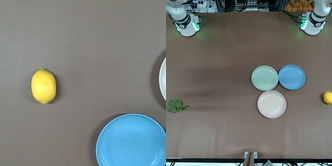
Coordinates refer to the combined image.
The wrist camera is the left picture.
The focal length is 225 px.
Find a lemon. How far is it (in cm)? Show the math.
Position in the image: (44, 86)
Edge pixels: (43, 68), (43, 103)
Span in the image = 103 - 68 = 35 px
Physical span ≈ 9.0 cm
Distance from the camera = focal length * physical span / span in the image = 225 * 9.0 / 35 = 57.9 cm
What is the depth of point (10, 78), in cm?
60.9
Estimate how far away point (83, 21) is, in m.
0.60
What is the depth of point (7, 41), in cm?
60.0
